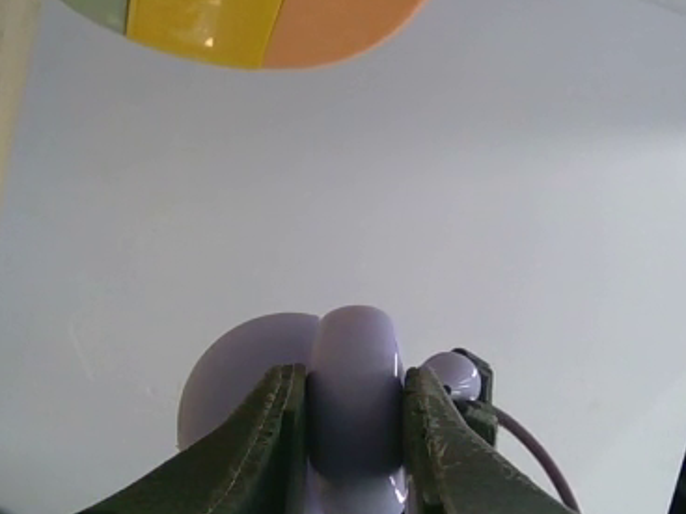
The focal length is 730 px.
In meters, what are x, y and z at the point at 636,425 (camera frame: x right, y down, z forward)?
(0.405, 0.233, 0.972)

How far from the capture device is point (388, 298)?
0.83 metres

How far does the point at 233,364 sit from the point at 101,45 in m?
0.63

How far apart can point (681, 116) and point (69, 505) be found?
0.87 meters

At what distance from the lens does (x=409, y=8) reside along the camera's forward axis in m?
0.41

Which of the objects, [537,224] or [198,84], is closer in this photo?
[198,84]

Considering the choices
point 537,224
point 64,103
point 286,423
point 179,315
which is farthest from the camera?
point 537,224

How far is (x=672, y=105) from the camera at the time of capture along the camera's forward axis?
93.4cm

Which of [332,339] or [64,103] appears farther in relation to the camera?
[64,103]

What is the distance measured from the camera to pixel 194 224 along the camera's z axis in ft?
2.47

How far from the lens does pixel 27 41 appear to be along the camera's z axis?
0.66 m

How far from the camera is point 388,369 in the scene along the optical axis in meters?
0.14

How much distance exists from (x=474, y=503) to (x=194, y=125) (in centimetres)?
70.3

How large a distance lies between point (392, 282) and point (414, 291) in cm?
3.1

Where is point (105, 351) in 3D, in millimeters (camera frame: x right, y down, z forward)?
(-235, 93, 736)

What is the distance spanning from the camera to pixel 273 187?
2.537 feet

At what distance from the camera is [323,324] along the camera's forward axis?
151 mm

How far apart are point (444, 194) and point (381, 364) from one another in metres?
0.72

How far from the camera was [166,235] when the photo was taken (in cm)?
74.4

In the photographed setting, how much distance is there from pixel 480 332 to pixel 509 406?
10.9 cm

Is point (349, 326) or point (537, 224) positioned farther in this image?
point (537, 224)

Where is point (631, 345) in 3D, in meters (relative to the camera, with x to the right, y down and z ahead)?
(0.390, 0.120, 0.956)

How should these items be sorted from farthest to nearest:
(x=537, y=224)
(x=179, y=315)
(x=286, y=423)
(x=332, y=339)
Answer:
(x=537, y=224) → (x=179, y=315) → (x=332, y=339) → (x=286, y=423)
